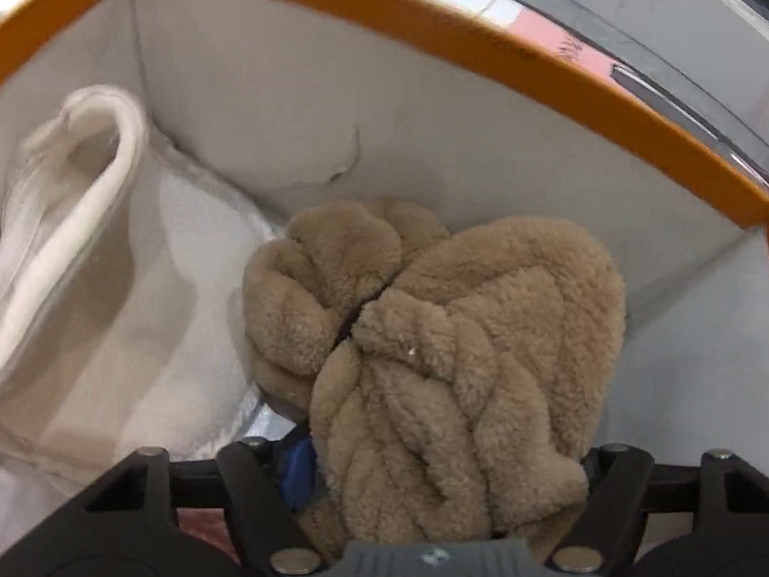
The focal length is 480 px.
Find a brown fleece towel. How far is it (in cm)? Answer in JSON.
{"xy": [453, 413], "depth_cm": 9.8}
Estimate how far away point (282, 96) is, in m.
0.14
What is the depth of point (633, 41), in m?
1.22
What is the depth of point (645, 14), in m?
1.14
